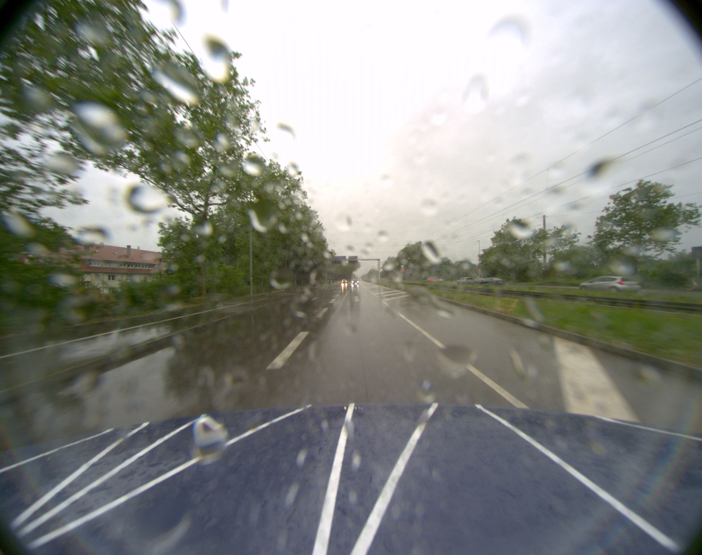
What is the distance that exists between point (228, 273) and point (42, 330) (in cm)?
1307

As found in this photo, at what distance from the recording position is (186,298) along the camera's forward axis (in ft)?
45.1

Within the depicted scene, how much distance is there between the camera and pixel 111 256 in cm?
5641

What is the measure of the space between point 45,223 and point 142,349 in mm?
5771

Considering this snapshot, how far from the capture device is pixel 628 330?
17.4 feet

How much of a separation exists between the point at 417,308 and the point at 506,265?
161ft

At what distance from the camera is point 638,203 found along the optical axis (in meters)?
25.9

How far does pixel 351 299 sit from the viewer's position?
19.0 meters

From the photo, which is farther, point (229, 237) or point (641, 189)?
point (229, 237)

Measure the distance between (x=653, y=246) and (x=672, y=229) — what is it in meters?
4.17

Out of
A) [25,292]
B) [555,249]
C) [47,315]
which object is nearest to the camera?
[25,292]

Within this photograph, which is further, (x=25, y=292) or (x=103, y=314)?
(x=103, y=314)

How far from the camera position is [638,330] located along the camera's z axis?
5.09 metres

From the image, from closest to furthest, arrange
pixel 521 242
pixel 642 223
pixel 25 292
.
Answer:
pixel 25 292
pixel 642 223
pixel 521 242

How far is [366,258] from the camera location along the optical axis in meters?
61.4

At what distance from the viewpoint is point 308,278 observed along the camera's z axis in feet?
166

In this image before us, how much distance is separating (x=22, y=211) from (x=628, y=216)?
42.4 meters

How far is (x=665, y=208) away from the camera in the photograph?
24.6 meters

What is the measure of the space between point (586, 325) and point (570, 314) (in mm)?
1184

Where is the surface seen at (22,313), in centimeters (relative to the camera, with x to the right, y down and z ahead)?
(-1017, 103, 760)

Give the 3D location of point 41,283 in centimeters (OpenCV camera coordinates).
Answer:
(-915, 8, 726)

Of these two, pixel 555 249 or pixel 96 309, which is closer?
pixel 96 309

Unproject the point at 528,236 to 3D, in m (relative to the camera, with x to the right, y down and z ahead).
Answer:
(33.13, -8.16, 46.30)
